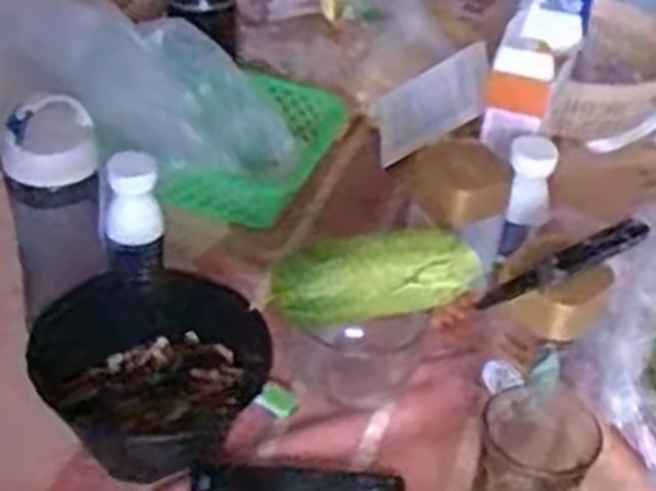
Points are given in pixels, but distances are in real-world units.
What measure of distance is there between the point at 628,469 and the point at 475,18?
591 mm

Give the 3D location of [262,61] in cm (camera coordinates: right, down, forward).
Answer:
(-6.9, -19.1, 110.2)

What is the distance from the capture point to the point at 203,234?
921 mm

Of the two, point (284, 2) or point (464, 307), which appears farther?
point (284, 2)

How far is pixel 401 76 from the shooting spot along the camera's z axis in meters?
1.079

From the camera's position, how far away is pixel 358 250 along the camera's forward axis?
72.1 centimetres

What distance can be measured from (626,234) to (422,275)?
0.462 ft

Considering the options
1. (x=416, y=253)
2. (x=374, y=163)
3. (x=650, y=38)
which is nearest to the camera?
(x=416, y=253)

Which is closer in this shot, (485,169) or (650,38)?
(485,169)

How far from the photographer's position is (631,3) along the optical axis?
119.5 cm

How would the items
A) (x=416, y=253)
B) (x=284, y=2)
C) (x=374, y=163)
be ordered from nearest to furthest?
(x=416, y=253), (x=374, y=163), (x=284, y=2)

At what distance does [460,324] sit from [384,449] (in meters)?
0.147

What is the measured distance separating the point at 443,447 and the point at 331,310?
140 mm

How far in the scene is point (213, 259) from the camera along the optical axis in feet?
3.054

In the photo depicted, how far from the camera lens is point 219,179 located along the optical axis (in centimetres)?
89.9

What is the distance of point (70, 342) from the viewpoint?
0.751 meters

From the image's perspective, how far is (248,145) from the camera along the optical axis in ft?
3.254

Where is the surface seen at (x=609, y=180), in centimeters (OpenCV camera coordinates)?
(27.3, -6.2, 105.1)

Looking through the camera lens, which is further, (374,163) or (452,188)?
(374,163)

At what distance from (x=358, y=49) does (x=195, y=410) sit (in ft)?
1.738

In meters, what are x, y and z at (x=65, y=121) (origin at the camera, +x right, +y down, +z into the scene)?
(-0.177, -0.084, 0.706)

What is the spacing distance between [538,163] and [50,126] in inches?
16.20

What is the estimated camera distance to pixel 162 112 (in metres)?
0.980
